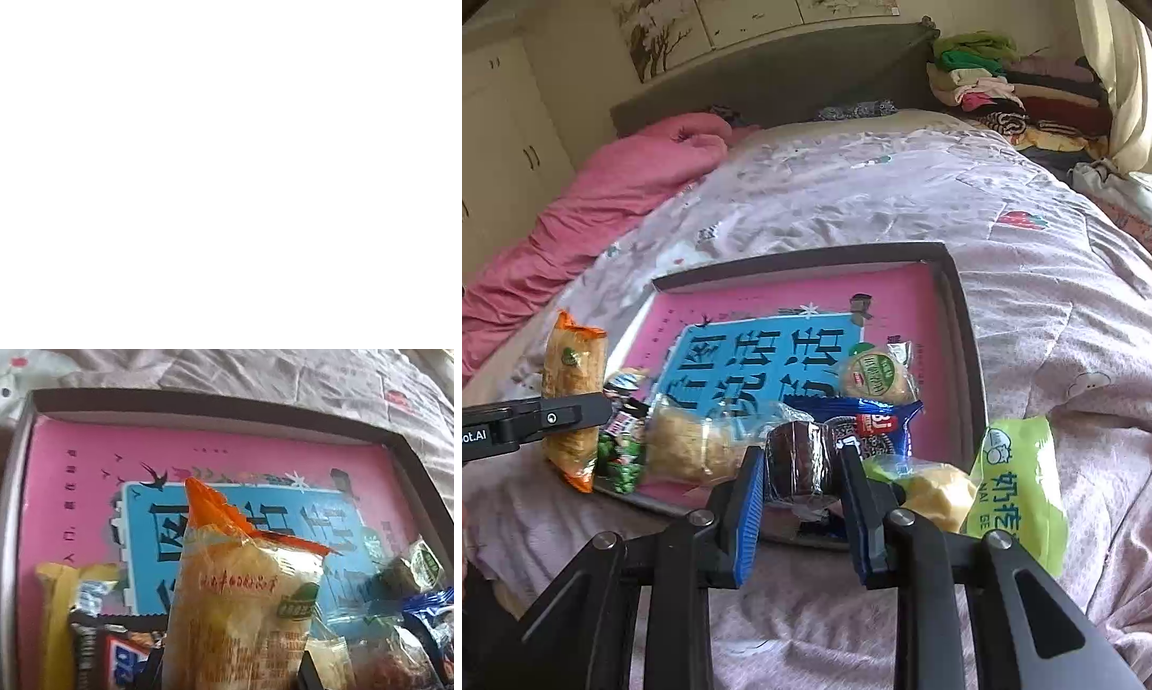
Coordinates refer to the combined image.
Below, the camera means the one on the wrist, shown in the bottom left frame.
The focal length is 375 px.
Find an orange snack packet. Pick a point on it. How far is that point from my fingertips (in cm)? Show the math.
Where the fingertips would meet: at (233, 661), depth: about 13.1 cm
Orange snack packet: at (235, 683), depth: about 8.9 cm
Ahead = object depth - fingertip depth = 8.9 - 13.1 = -4.2 cm
Right of the fingertips: about 0.1 cm
Down from the fingertips: about -0.6 cm
Total distance = sqrt(ahead^2 + right^2 + down^2) = sqrt((-4.2)^2 + 0.1^2 + (-0.6)^2) = 4.2 cm
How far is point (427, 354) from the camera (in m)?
1.158
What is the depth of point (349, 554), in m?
0.244
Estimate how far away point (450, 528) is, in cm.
26.5
